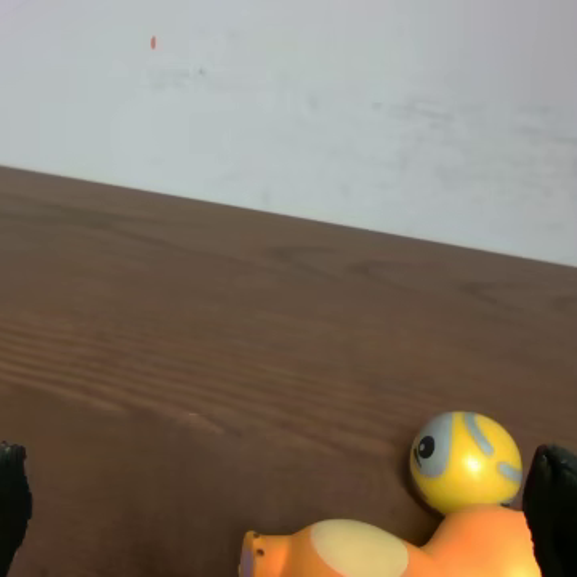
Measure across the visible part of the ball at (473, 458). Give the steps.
Actual size ~ 5.6 cm
Edges: (411, 469), (519, 451)
Size in the image = sqrt((519 - 411)**2 + (469 - 451)**2) = 109 px
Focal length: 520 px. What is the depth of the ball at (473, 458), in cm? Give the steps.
Depth = focal length * actual size / size in the image = 520 * 5.6 / 109 = 26.7 cm
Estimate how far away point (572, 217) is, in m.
0.575
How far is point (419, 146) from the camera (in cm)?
55.9
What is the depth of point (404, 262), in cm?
55.8
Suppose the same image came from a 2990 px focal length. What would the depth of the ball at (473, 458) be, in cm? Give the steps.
Depth = focal length * actual size / size in the image = 2990 * 5.6 / 109 = 153.6 cm
